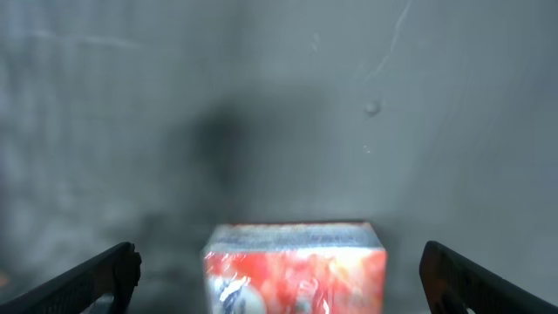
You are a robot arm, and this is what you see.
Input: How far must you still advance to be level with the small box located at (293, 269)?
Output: 1.2cm.
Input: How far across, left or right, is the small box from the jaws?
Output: 0.6cm to the right.
